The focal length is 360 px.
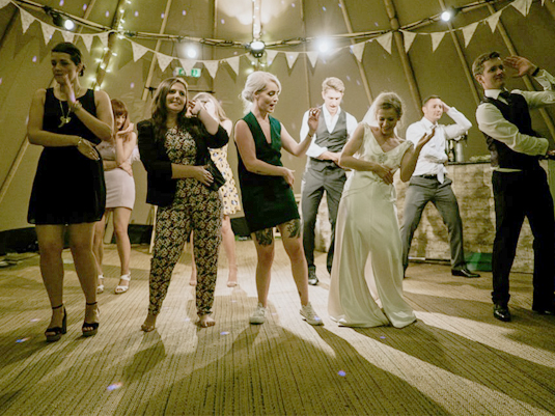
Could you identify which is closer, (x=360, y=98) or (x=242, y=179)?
(x=242, y=179)

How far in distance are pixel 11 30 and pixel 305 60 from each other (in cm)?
361

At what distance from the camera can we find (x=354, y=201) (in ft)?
6.75

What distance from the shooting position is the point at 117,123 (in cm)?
270

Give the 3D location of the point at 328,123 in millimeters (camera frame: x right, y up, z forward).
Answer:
(422, 697, 3001)

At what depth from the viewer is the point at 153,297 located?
187 cm

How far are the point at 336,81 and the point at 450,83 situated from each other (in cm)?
285

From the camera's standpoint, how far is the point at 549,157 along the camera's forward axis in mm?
3112

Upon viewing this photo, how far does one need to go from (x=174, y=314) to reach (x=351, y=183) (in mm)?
1324

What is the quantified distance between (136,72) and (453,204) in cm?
452

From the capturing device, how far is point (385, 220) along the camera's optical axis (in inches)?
79.8

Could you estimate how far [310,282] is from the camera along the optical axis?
2.91 meters

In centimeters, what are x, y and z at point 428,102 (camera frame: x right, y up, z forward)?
(128, 89, 305)

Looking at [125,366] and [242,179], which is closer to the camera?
[125,366]

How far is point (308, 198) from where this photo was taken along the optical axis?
2.95m

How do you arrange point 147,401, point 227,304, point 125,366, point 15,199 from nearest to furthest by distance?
point 147,401 → point 125,366 → point 227,304 → point 15,199

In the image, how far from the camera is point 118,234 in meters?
2.73

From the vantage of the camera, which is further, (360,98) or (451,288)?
(360,98)

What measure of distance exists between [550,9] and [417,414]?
4530mm

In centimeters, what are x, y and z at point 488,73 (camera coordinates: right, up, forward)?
(122, 78, 209)

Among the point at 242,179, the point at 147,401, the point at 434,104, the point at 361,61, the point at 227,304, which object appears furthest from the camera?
the point at 361,61

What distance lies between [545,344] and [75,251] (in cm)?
226

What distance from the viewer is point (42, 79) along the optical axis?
13.7ft
